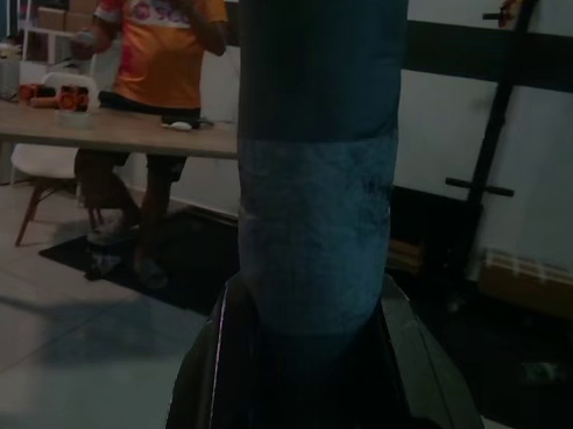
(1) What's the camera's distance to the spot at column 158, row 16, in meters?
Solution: 1.536 m
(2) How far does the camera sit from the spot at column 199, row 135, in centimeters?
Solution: 130.4 cm
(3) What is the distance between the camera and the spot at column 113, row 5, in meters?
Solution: 1.555 m
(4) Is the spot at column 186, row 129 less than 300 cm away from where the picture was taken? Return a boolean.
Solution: True
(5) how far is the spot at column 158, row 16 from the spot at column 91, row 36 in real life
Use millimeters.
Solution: 250 mm
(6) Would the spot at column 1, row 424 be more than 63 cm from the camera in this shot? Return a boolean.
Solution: True
